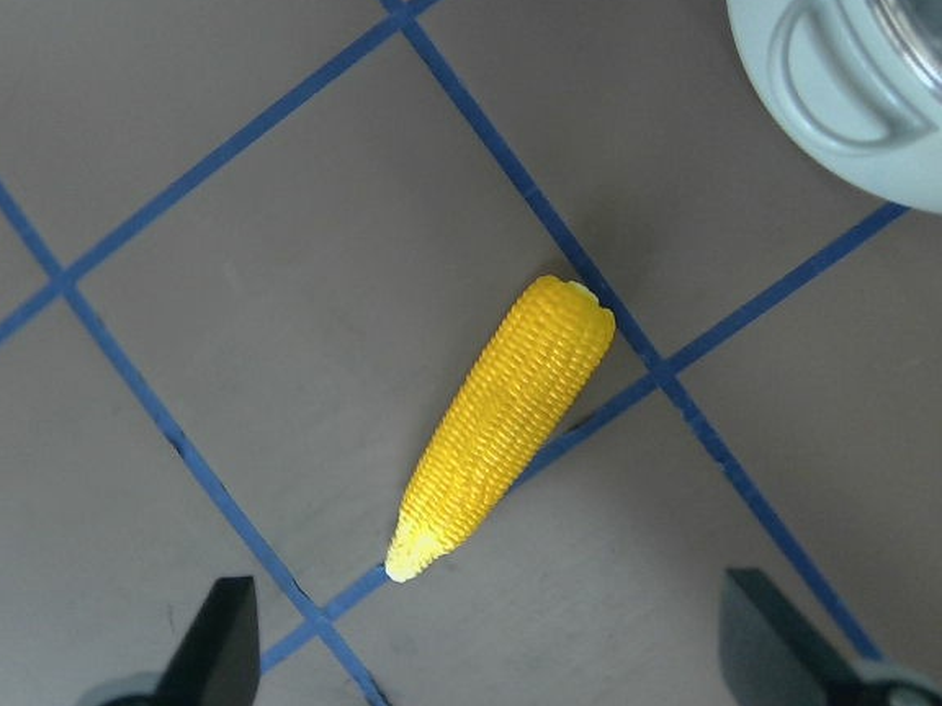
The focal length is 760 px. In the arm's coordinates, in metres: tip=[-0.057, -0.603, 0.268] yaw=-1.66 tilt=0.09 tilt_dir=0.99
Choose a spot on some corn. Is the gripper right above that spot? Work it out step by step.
Corn: at (551, 340)
Going straight down, the gripper lands at: (482, 405)
Gap right in the image ≈ 0.034 m
Gap up in the image ≈ 0.032 m
Image right, in the arm's axes = (cos(yaw), sin(yaw)) = (cos(-1.66), sin(-1.66)) = (-0.089, -0.996)
Image up, in the arm's axes = (-sin(yaw), cos(yaw)) = (0.996, -0.089)
Move = gap right · image right + gap up · image up = 0.034 · (-0.089, -0.996) + 0.032 · (0.996, -0.089) = (0.029, -0.037) m
New position = tip + move = (-0.057, -0.603) + (0.029, -0.037) = (-0.028, -0.640) m
Distance to move = √(0.029² + (-0.037)²) = 0.047 m
Lined up (within 0.02 m)? 0.047 ≥ 0.02, so no
